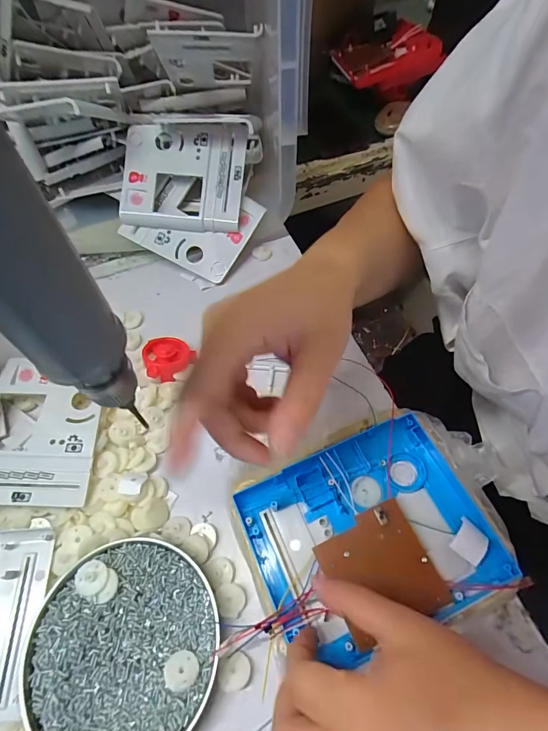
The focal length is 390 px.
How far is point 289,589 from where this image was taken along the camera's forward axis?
27.1 centimetres

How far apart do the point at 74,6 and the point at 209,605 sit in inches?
24.83

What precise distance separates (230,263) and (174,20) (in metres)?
0.300

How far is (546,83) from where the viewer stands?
0.210 m

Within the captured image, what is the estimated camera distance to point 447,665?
0.624 ft

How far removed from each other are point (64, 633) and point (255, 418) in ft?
0.721

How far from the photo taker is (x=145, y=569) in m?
0.298

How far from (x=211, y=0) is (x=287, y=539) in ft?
1.979

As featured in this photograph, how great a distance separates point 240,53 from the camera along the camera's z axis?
1.504 ft

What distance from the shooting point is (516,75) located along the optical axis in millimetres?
215

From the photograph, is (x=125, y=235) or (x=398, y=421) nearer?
(x=398, y=421)

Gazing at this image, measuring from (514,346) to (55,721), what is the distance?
402 millimetres

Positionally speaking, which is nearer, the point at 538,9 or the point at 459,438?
the point at 538,9

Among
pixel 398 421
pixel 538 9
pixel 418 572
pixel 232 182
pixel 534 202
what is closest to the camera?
pixel 538 9

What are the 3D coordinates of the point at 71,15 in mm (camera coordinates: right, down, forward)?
(-236, -407, 451)

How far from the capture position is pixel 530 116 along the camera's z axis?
0.730ft

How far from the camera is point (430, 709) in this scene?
0.179 m

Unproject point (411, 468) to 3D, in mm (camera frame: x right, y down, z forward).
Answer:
(111, 83, 314)

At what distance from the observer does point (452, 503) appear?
0.960 feet

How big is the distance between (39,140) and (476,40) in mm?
482

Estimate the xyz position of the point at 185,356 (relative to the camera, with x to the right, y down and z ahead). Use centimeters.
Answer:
(-9.5, -0.9, 41.5)

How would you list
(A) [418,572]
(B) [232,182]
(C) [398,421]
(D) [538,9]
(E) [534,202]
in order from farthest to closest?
(B) [232,182], (C) [398,421], (A) [418,572], (E) [534,202], (D) [538,9]

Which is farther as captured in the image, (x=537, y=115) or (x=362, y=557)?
(x=362, y=557)
